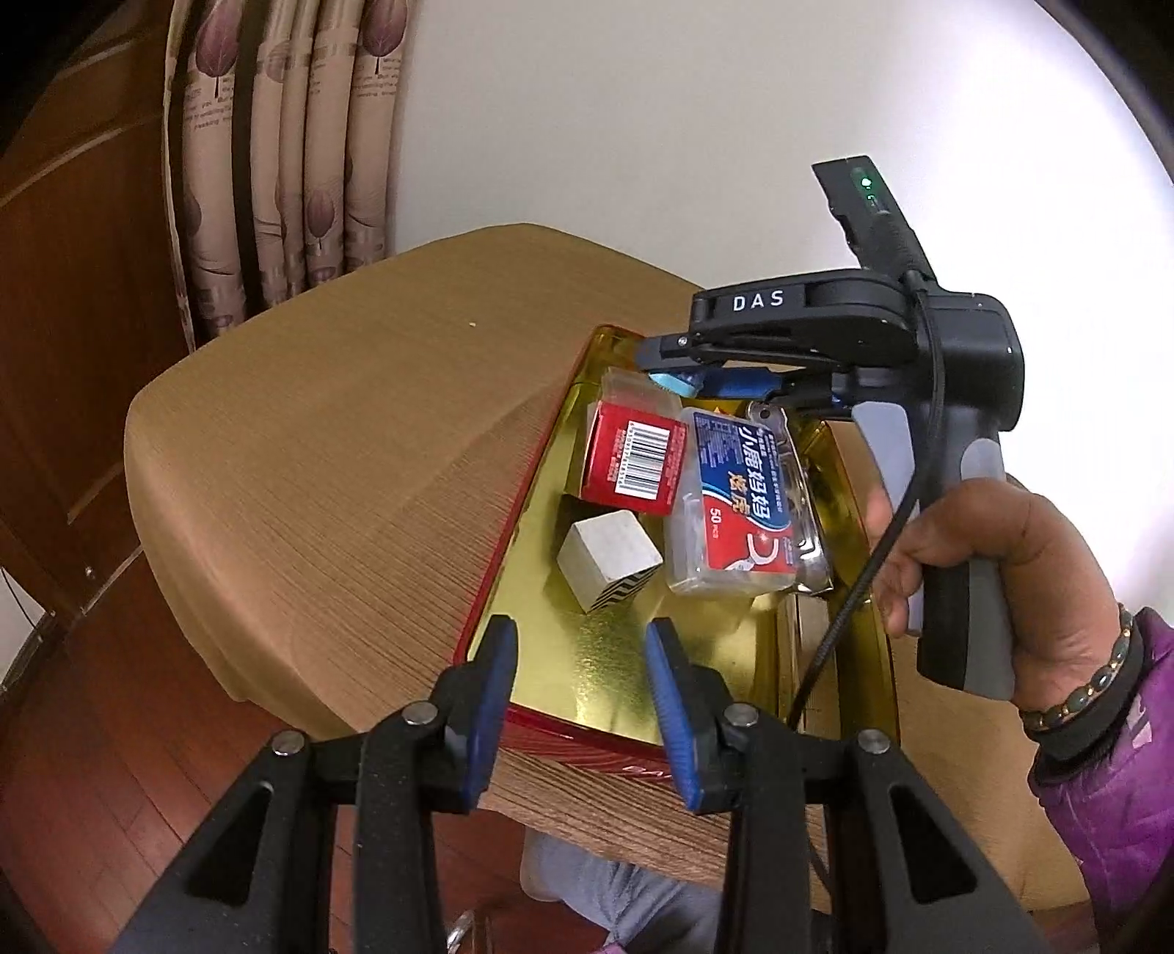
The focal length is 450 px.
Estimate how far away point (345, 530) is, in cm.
21.0
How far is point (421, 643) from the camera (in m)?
0.18
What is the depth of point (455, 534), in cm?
22.5
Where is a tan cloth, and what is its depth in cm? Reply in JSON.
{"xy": [323, 475], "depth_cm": 22.7}
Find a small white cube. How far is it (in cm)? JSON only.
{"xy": [609, 558], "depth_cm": 18.5}
